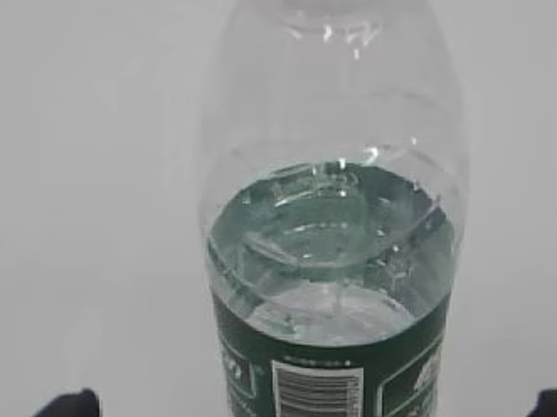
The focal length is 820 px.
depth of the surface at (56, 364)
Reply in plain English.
The estimated depth of the surface at (56, 364) from the camera is 27.8 cm.
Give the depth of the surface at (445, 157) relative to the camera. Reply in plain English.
The range from the camera to the surface at (445, 157) is 34.4 cm.
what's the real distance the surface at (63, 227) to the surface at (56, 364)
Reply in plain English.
In the real scene, the surface at (63, 227) and the surface at (56, 364) are separated by 6.6 cm, point to point.
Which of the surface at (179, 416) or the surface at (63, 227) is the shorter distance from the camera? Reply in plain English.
Of the two, the surface at (179, 416) and the surface at (63, 227), the one nearest the camera is the surface at (179, 416).
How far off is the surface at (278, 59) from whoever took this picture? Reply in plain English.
From the viewpoint of this photo, the surface at (278, 59) is 40.2 cm away.
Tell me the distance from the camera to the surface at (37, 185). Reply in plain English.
Looking through the camera, the surface at (37, 185) is about 34.5 cm away.
